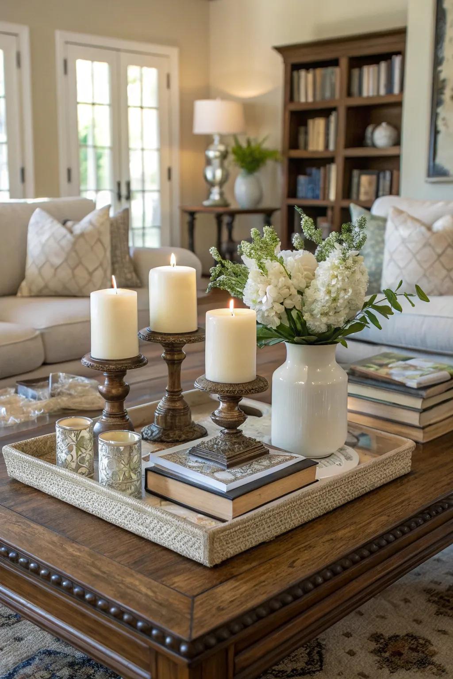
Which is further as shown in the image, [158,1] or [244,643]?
[158,1]

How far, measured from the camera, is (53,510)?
3.96ft

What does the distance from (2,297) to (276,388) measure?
229 centimetres

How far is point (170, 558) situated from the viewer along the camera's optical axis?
1.04 meters

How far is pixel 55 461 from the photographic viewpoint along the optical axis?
1388 mm

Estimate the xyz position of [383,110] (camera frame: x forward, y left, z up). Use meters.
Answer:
(5.56, -1.20, 1.76)

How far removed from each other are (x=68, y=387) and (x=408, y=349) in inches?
41.7

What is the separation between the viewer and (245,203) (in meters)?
5.98

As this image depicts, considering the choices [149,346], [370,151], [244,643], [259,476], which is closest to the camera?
[244,643]

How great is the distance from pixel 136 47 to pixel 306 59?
147 centimetres

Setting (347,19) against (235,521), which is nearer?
(235,521)

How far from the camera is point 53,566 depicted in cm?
102

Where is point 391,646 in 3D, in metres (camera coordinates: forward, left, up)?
(1.50, -0.34, -0.64)

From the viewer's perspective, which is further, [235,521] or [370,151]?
[370,151]

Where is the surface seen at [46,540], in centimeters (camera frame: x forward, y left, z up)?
(110, 27, -30)

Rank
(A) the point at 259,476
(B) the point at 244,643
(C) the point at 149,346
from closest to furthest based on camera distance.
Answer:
(B) the point at 244,643, (A) the point at 259,476, (C) the point at 149,346

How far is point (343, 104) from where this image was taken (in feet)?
17.6

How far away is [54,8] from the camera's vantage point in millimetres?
5402

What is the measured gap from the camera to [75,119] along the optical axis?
5668 millimetres

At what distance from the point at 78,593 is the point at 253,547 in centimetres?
26

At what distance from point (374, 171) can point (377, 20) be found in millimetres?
1123

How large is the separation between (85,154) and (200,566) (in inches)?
205

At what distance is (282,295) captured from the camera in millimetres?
1301
